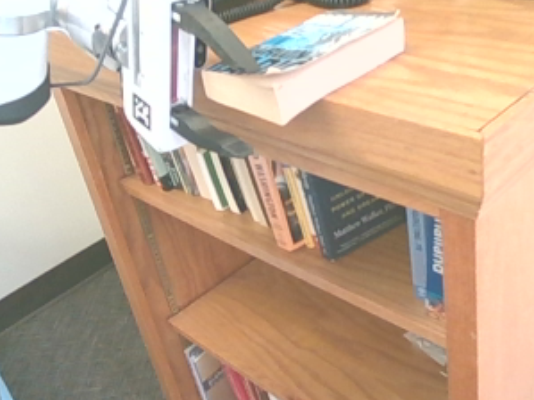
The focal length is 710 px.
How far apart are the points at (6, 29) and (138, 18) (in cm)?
12.4
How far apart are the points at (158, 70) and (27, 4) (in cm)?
13.5
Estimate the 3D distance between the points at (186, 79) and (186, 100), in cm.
2.4
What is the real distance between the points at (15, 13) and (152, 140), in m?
0.170
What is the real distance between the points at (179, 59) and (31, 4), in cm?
14.6
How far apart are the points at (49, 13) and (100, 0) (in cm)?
6.9
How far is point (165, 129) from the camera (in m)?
0.690
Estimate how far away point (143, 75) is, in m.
0.677
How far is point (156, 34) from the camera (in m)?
0.631
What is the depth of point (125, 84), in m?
0.709
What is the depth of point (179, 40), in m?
0.648
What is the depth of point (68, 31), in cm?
69.8
